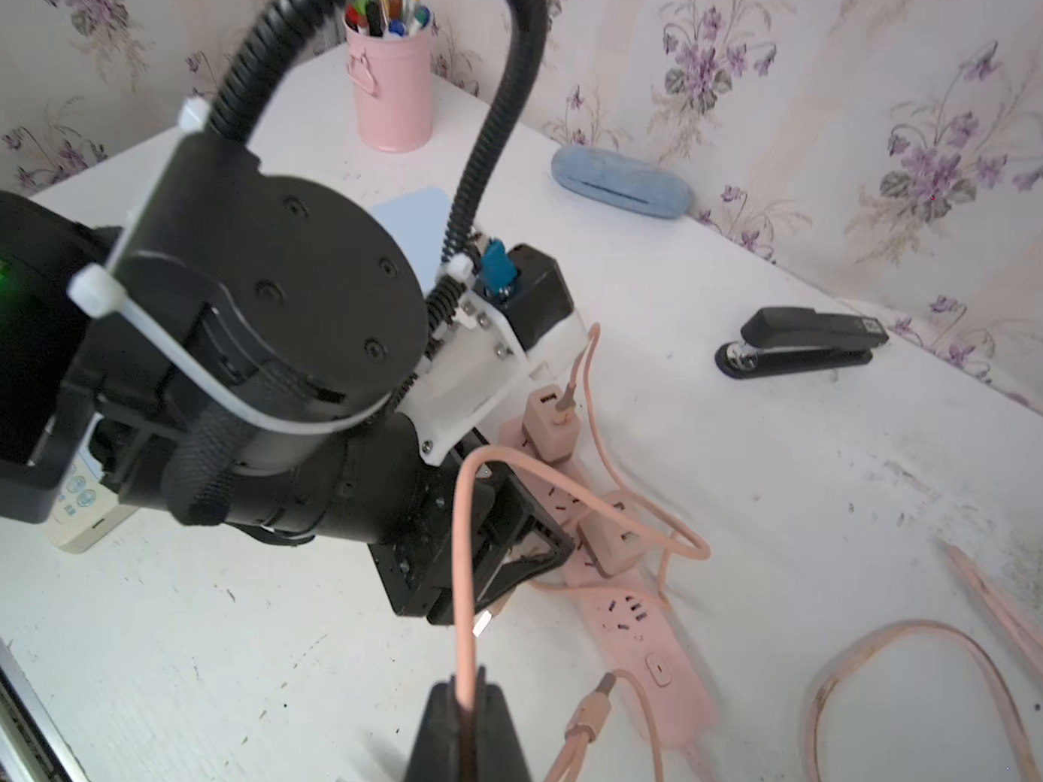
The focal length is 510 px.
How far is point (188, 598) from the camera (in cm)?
35.5
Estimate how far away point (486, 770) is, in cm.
7.2
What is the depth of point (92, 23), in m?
0.56
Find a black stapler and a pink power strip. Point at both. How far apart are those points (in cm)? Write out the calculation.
Black stapler: pixel (795, 339), depth ≈ 43.5 cm
Pink power strip: pixel (625, 618), depth ≈ 33.6 cm
Difference in the image plane ≈ 25.9 cm
Depth difference = 43.5 - 33.6 = 9.9 cm
Distance = √(difference in the image plane² + depth difference²) = √(25.9² + 9.9²) = 27.7 cm
